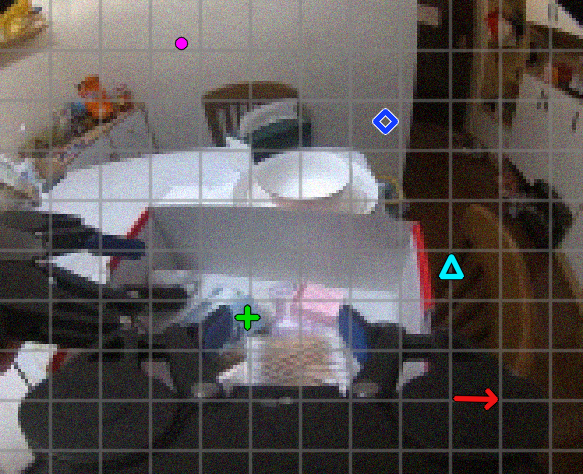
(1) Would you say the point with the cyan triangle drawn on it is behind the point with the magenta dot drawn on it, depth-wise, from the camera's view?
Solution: no
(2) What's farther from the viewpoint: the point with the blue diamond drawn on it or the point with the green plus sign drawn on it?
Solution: Of the point with the blue diamond drawn on it and the point with the green plus sign drawn on it, the more remote from the camera is the point with the blue diamond drawn on it.
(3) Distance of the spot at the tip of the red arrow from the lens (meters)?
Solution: The spot at the tip of the red arrow appears at a camera distance of 0.043 m.
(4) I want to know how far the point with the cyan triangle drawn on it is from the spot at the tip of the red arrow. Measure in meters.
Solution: Going straight from the point with the cyan triangle drawn on it to the spot at the tip of the red arrow covers 0.498 m.
